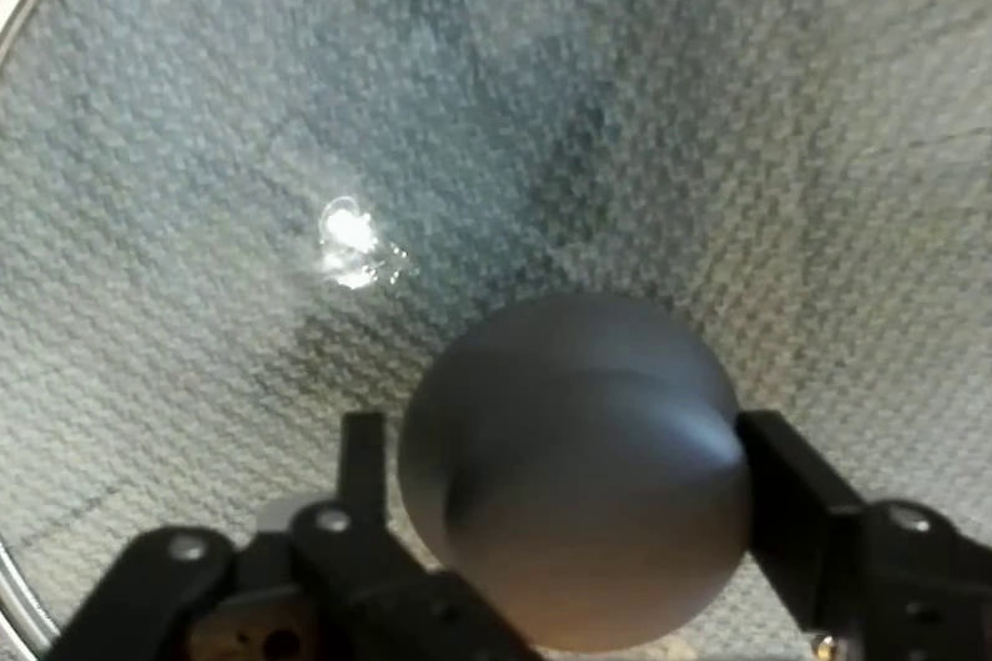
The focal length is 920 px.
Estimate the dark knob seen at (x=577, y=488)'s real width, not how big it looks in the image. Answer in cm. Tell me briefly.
5.6 cm or so.
